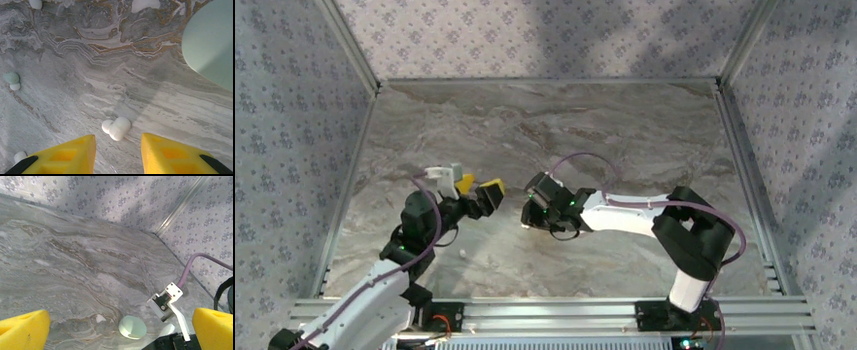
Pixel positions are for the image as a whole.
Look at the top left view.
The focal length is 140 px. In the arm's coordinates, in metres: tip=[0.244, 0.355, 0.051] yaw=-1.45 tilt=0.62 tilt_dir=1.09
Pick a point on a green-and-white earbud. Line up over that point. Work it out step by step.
Green-and-white earbud: pixel (11, 80)
Going straight down, the gripper lands at: (137, 124)
Gap right in the picture: about -0.169 m
Gap up in the picture: about 0.037 m
Picture right, in the arm's axes = (cos(yaw), sin(yaw)) = (cos(-1.45), sin(-1.45)) = (0.121, -0.993)
Picture up, in the arm's axes = (-sin(yaw), cos(yaw)) = (0.993, 0.121)
Move = gap right * picture right + gap up * picture up = -0.169 * (0.121, -0.993) + 0.037 * (0.993, 0.121) = (0.016, 0.172) m
Goal = tip + move = (0.244, 0.355) + (0.016, 0.172) = (0.260, 0.527) m
Length of the move = sqrt(0.016^2 + 0.172^2) = 0.173 m
Lined up to begin with (within 0.02 m)? 0.173 >= 0.02, so no
